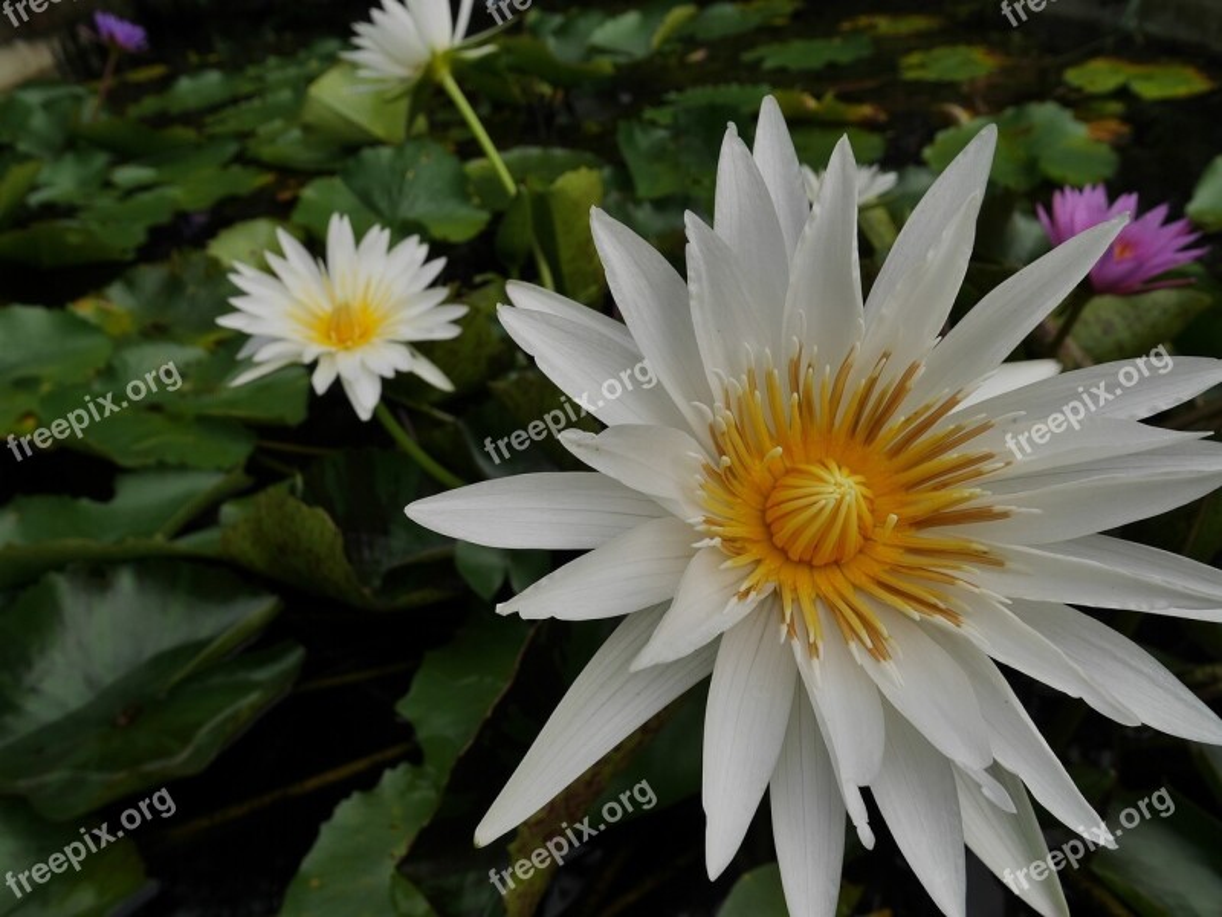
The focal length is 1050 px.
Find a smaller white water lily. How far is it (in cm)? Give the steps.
Position in the image: (345, 312)
Edges: (223, 315), (465, 312)
Size in pixels = sqrt((465 - 223)**2 + (315 - 312)**2) = 242 px
Actual size ~ 10.9 cm
Depth = focal length * actual size / size in pixels = 1050 * 10.9 / 242 = 47.3 cm
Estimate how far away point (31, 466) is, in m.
0.57
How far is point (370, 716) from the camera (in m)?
0.45
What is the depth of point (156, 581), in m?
0.44
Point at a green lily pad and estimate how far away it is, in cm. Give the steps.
Position in the image: (315, 555)
Edges: (226, 515), (443, 598)
Size in pixels = sqrt((443 - 226)**2 + (598 - 515)**2) = 232 px
Actual size ~ 9.5 cm
Depth = focal length * actual size / size in pixels = 1050 * 9.5 / 232 = 43.0 cm
